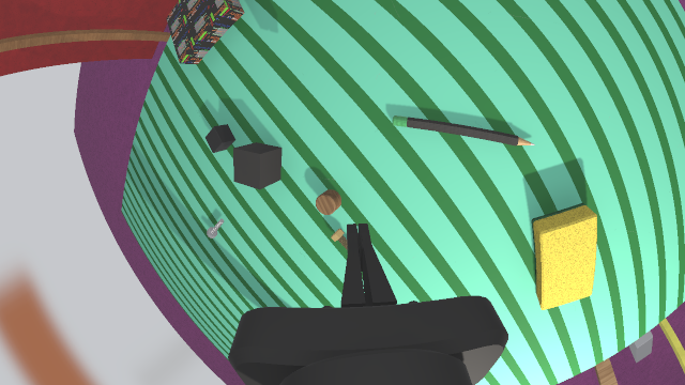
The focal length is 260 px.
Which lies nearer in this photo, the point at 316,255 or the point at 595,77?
the point at 595,77

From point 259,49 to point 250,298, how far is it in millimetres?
433

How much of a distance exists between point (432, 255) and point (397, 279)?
0.195ft

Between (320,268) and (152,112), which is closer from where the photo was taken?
(320,268)

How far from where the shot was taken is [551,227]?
7.61 inches

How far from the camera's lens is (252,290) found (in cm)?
44.4

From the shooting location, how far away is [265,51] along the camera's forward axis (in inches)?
11.20

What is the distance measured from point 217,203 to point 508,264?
0.437 meters

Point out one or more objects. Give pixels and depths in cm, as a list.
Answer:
- cylinder (329, 202): 29.2 cm
- cube (219, 138): 32.0 cm
- box (200, 26): 26.7 cm
- block (257, 165): 28.7 cm
- pencil (459, 131): 22.5 cm
- sponge (564, 255): 19.0 cm

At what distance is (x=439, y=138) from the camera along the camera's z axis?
24.4 cm

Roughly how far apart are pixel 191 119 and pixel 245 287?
12.64 inches

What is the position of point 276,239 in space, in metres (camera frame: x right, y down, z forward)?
(-0.098, 0.069, 0.372)

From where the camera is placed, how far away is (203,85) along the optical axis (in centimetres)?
34.0

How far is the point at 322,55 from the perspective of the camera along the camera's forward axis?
10.27 inches

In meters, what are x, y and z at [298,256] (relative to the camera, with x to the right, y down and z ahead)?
(-0.065, 0.093, 0.366)

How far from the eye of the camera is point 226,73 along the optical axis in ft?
1.040

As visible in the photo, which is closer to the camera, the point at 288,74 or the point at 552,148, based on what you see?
the point at 552,148

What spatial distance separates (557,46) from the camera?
16.3 centimetres
